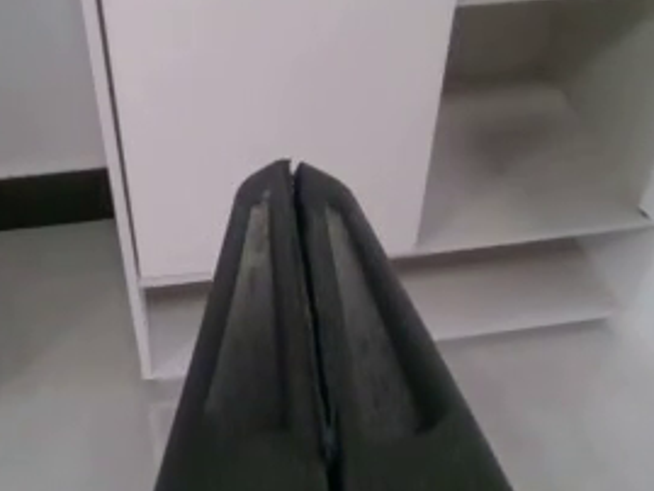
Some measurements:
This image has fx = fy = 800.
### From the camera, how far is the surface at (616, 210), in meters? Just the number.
0.691

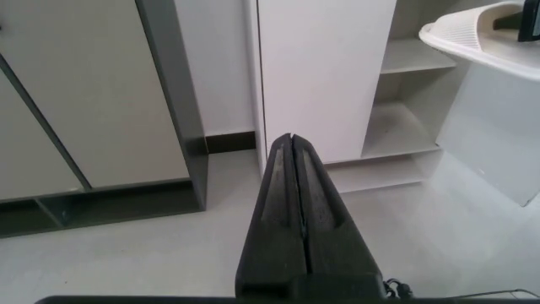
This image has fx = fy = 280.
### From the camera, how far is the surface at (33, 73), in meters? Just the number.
0.420

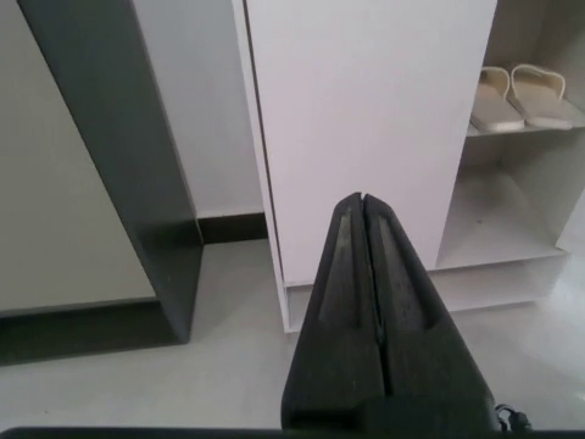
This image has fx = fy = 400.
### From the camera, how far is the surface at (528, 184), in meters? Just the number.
0.637

